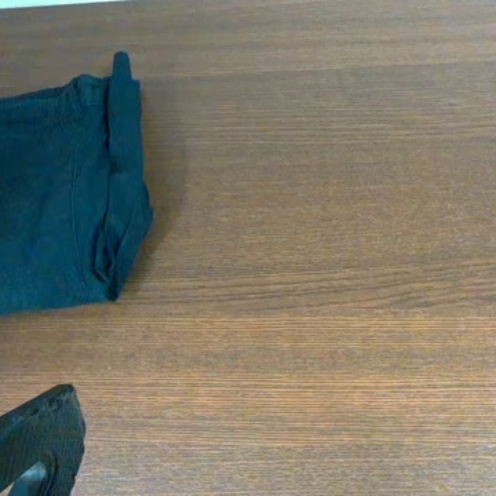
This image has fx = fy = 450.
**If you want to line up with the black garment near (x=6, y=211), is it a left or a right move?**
left

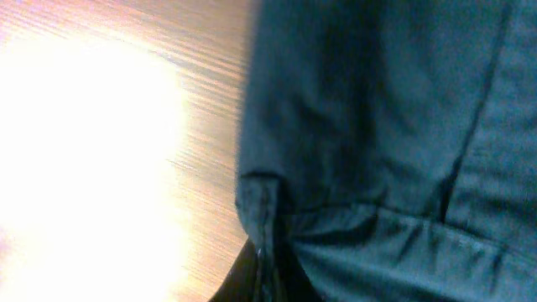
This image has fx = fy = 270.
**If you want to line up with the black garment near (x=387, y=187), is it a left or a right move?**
right

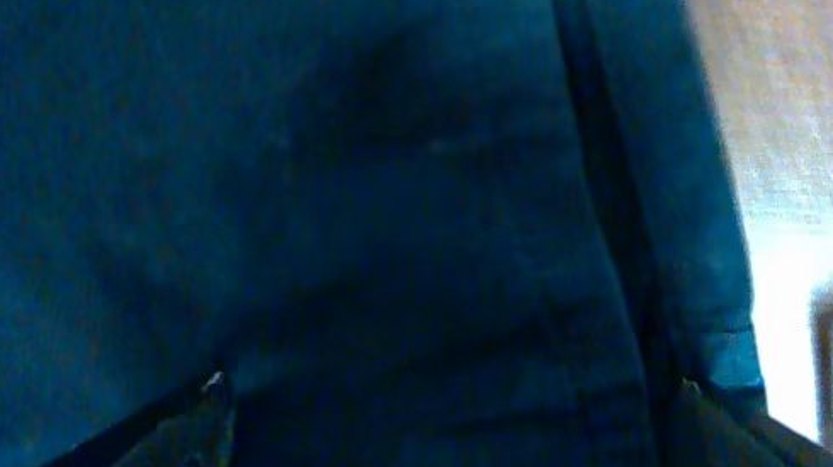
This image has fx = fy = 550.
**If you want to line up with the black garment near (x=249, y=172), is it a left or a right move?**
left

